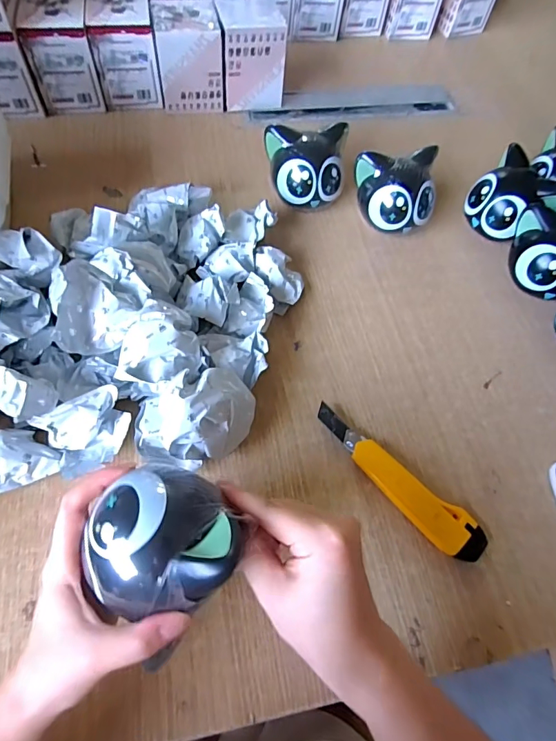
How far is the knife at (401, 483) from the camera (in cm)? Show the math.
Opposite edges: (318, 418), (486, 547)
Real span across the view ≈ 19.8 cm
Span in the image = √((486 - 318)² + (547 - 418)²) = 212 px
Focal length ≈ 450 px
Depth = focal length · real span / span in the image = 450 · 19.8 / 212 = 42.0 cm
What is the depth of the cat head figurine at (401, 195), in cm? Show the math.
Opposite edges: (385, 154), (385, 233)
Real span across the view ≈ 9.9 cm
Span in the image = 233 - 154 = 79 px
Depth = focal length · real span / span in the image = 450 · 9.9 / 79 = 56.4 cm
